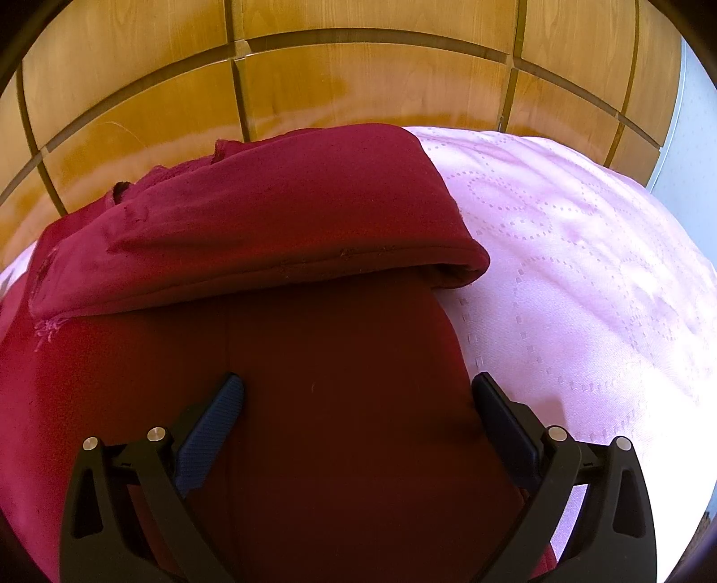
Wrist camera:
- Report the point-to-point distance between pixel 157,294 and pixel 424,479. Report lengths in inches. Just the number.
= 5.7
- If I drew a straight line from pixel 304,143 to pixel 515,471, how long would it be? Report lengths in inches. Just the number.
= 8.1
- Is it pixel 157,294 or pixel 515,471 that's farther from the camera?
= pixel 157,294
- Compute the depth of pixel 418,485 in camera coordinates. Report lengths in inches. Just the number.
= 3.2
